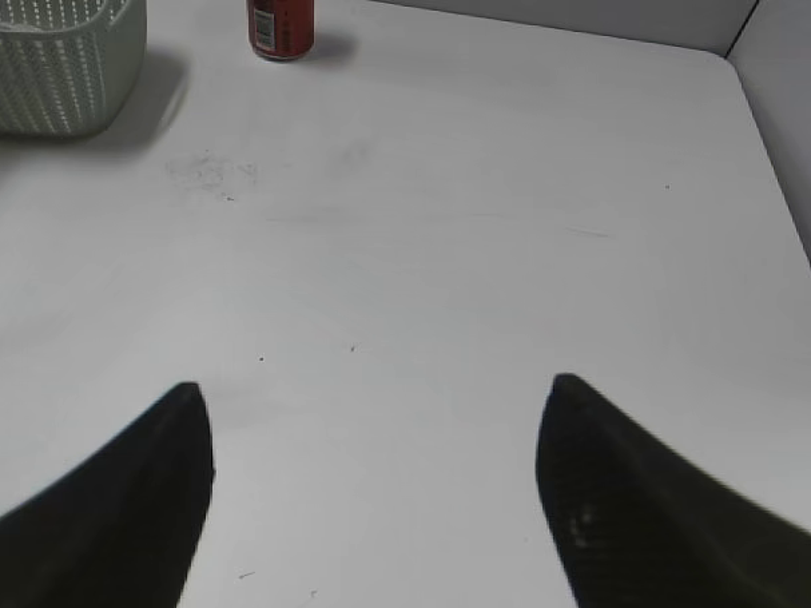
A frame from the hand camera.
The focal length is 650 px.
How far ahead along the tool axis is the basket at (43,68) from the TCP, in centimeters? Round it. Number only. 33
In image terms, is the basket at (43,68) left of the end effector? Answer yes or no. Yes.
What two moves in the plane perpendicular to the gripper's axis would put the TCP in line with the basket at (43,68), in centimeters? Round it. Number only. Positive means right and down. -20, -3
